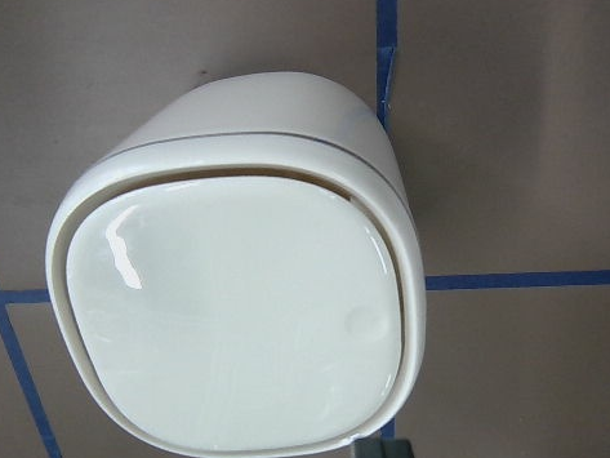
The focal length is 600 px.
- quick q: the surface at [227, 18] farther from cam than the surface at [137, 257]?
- yes
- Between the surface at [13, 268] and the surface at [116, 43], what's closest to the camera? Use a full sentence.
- Between the surface at [13, 268] and the surface at [116, 43], the lens is nearest to the surface at [116, 43].
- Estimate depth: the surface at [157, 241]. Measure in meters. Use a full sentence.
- The surface at [157, 241] lies at roughly 0.187 m from the camera.
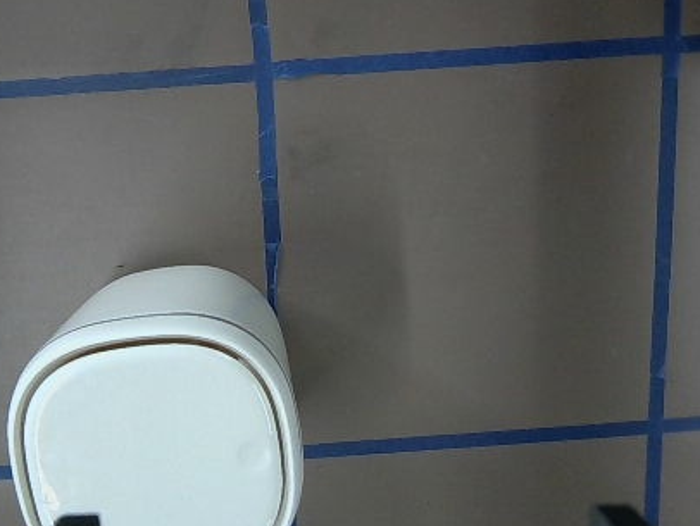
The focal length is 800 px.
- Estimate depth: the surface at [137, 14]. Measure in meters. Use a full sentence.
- The surface at [137, 14] lies at roughly 0.430 m from the camera.
